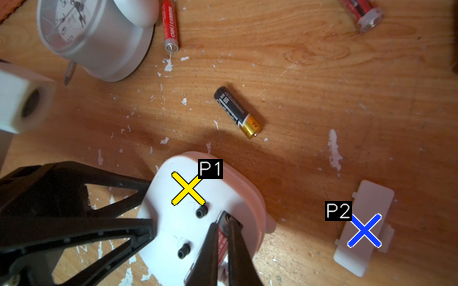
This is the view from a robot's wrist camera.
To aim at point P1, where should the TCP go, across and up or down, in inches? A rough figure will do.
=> 1 inch left and 0 inches up should do it.
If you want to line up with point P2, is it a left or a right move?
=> I'm going with right.
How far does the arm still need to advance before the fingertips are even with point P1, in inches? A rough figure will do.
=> 1 inch.
